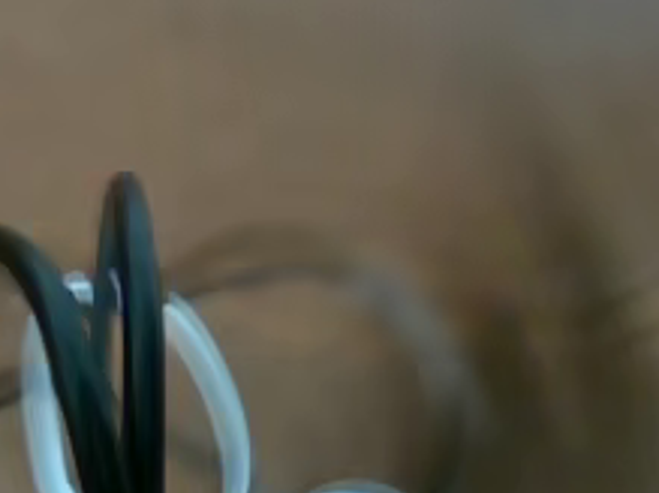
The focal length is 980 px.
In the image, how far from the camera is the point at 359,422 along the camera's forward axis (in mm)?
444

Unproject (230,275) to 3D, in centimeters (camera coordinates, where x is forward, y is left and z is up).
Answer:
(40.7, 4.2, -1.2)

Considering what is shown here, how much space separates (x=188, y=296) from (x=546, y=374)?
23.6 centimetres

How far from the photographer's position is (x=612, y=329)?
597 millimetres

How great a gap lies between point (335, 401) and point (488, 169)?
0.171 meters

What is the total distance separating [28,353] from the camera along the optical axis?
33.5cm

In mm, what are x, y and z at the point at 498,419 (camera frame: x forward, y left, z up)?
(512, -82, -88)

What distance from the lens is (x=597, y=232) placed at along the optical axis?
0.603m

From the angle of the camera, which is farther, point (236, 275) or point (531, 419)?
point (531, 419)

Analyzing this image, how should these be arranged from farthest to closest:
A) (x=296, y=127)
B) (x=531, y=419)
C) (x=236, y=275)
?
1. (x=531, y=419)
2. (x=296, y=127)
3. (x=236, y=275)

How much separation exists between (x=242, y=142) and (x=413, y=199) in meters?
0.107

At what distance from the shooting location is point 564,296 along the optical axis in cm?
56.9

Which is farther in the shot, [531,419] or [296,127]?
[531,419]

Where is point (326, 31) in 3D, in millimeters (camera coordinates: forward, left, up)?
(474, 4, 100)

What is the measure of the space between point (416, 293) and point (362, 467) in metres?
0.092

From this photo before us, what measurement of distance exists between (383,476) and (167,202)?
16.1 cm

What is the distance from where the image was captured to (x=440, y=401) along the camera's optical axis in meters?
0.485

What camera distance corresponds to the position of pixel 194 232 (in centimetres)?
39.8

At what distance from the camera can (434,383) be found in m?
0.484

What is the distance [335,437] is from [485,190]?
17.2 centimetres

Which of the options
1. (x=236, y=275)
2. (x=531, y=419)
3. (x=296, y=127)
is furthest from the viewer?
(x=531, y=419)

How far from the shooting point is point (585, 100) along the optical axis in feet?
2.031
